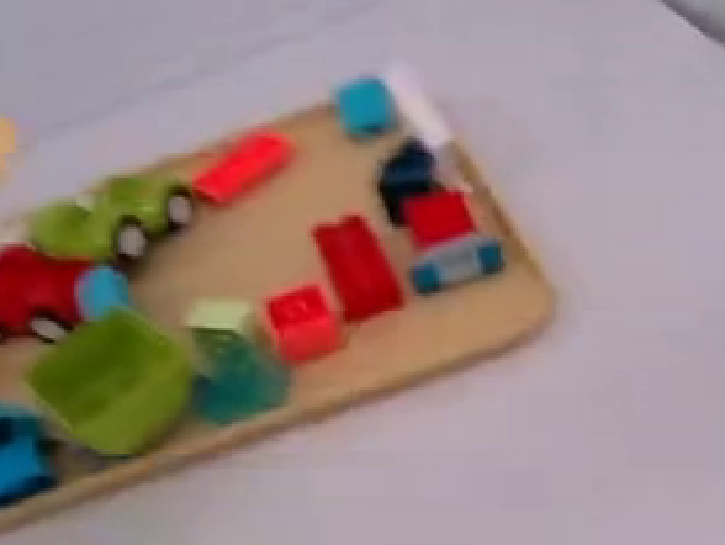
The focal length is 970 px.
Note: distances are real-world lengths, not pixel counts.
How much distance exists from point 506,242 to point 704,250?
98 mm

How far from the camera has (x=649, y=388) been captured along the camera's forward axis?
1.418ft

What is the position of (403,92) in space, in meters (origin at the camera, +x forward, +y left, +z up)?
(0.596, -0.023, 0.105)

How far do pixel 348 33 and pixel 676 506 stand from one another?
19.49 inches

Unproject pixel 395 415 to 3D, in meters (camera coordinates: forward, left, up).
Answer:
(0.454, -0.015, -0.068)

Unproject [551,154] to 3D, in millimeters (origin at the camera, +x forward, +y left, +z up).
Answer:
(586, -110, 67)

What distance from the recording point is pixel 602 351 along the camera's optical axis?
456 millimetres

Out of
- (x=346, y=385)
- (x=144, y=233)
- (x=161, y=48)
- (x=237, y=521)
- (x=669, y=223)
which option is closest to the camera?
(x=237, y=521)

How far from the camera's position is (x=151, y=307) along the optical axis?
555 millimetres

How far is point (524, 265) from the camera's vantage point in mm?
508

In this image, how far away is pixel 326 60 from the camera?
2.444 ft

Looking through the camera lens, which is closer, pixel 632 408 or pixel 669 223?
pixel 632 408

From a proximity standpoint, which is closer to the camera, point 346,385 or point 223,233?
point 346,385

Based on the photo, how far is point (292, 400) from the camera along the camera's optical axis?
47.2 centimetres

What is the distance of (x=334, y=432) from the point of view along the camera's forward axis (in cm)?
45.4

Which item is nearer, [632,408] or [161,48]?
[632,408]

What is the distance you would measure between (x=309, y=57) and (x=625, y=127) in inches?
10.46

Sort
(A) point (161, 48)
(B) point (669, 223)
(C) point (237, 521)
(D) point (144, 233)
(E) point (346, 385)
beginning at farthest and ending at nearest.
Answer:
1. (A) point (161, 48)
2. (D) point (144, 233)
3. (B) point (669, 223)
4. (E) point (346, 385)
5. (C) point (237, 521)

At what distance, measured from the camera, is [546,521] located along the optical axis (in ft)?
1.28

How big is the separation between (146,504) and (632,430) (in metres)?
0.22

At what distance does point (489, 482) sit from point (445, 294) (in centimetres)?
12.4

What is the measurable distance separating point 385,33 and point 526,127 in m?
0.19

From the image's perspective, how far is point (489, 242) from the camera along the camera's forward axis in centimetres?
50.2
